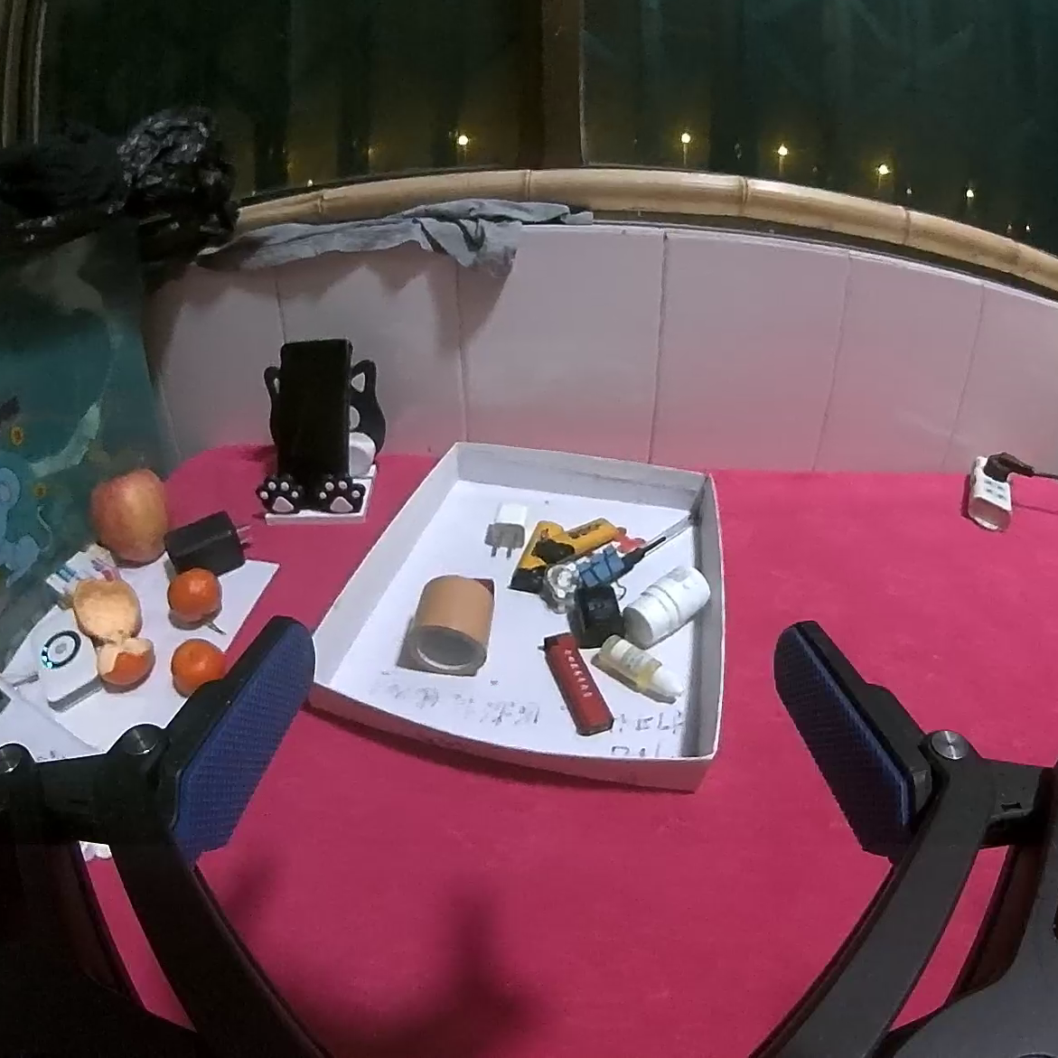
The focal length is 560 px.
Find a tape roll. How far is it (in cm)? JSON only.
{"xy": [452, 625], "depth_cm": 33.5}
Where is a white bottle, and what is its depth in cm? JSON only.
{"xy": [668, 603], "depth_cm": 37.3}
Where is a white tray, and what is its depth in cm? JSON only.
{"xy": [708, 570], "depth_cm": 42.4}
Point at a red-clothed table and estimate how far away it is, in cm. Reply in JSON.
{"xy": [957, 605], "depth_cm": 38.8}
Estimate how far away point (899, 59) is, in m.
0.512
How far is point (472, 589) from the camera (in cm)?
36.6
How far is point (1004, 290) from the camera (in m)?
0.470
